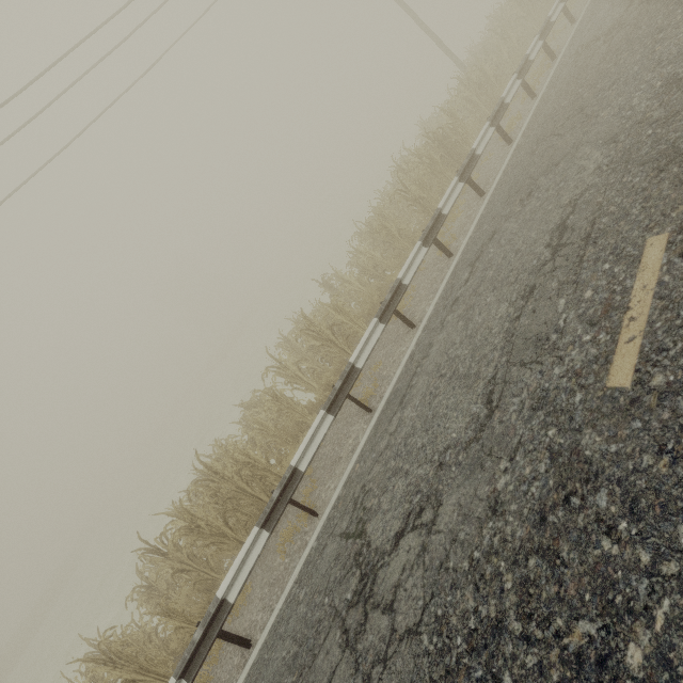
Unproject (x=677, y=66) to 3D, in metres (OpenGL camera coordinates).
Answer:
(4.71, 3.86, -4.80)

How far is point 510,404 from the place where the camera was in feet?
12.0

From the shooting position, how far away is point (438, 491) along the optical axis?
3.75 m

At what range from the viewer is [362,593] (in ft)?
12.4

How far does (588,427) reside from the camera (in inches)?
112

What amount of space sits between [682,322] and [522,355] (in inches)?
54.6

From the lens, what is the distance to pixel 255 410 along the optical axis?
987cm

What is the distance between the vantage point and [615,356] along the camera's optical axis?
3023 mm

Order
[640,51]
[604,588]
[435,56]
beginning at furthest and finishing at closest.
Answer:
1. [435,56]
2. [640,51]
3. [604,588]

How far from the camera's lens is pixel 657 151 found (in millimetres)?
4113

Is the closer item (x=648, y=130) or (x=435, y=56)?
(x=648, y=130)

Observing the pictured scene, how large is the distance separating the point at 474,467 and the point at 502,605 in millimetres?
1187

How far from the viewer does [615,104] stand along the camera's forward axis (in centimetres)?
554

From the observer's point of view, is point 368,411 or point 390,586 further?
point 368,411

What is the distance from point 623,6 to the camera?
25.4 feet

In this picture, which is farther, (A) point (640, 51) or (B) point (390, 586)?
(A) point (640, 51)

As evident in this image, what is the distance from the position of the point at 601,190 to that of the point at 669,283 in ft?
7.16

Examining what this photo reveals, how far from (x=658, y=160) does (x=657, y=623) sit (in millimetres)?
4681

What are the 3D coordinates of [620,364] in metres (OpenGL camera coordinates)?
(2.41, -0.20, -2.95)

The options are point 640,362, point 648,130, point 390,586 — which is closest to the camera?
point 640,362

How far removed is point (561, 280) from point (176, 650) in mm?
9763

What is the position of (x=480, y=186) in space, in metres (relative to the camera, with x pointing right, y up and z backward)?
(3.66, 4.08, -8.98)
